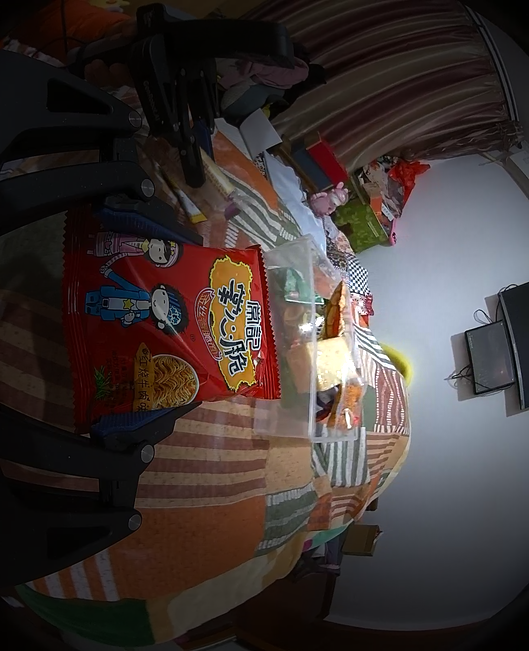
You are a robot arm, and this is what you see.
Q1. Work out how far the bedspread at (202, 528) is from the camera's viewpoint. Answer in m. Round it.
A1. around 0.16m

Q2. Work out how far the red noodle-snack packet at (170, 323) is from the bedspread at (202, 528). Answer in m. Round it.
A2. around 0.20m

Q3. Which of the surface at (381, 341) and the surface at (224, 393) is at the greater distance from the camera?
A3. the surface at (381, 341)

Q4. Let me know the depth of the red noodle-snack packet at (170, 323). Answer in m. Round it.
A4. around 0.09m

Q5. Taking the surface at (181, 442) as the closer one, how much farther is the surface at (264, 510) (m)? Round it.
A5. around 0.04m

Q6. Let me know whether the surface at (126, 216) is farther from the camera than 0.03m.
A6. yes

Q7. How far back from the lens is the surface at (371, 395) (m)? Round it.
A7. around 0.53m

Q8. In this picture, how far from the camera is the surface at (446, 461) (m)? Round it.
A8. around 0.99m

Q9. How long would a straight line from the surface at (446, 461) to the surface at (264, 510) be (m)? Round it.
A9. around 1.48m

